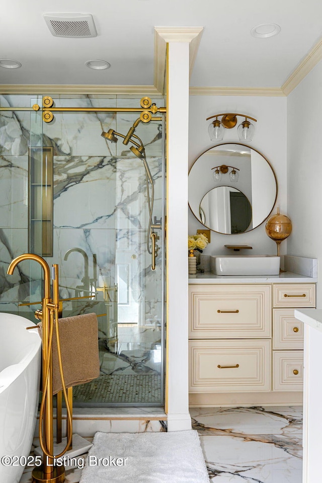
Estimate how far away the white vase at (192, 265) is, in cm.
308.0
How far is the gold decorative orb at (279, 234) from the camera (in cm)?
329.7
